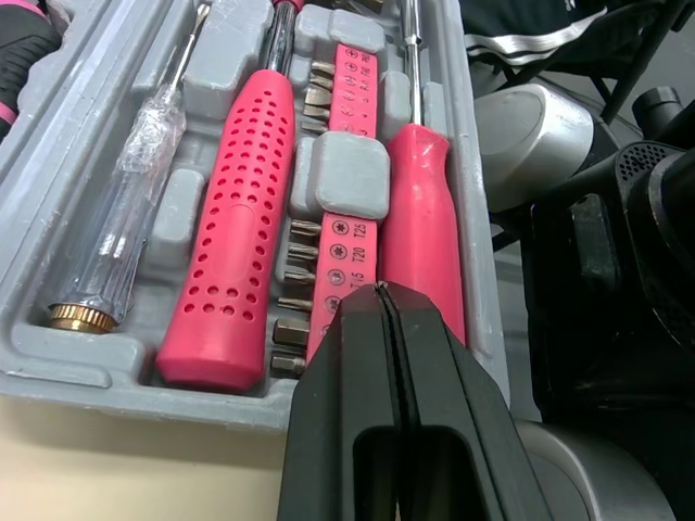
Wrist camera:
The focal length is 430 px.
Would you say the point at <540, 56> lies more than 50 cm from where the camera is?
yes
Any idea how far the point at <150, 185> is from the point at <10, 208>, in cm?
3 cm
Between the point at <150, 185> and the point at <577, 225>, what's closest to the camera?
the point at <150, 185>
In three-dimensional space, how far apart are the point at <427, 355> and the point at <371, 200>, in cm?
6 cm
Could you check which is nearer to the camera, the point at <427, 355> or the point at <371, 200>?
the point at <427, 355>
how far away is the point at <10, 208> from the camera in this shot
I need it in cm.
10 cm
